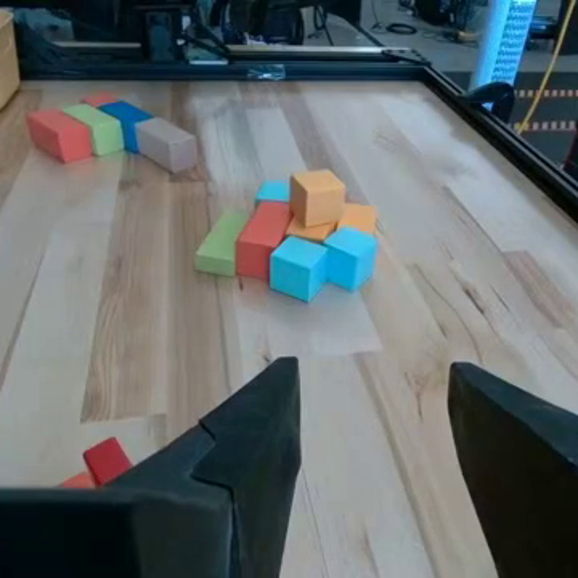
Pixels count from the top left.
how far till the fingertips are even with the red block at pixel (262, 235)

The red block at pixel (262, 235): 25.7 cm.

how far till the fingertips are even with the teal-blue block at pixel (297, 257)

The teal-blue block at pixel (297, 257): 23.6 cm.

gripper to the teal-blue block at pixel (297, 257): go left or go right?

My answer: left.

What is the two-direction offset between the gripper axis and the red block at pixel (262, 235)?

The sideways and vertical offset from the gripper's axis to the red block at pixel (262, 235) is 5.8 cm left and 3.4 cm down.

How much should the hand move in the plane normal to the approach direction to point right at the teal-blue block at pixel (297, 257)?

It's 3.2 cm left and 4.4 cm down in the gripper's frame.

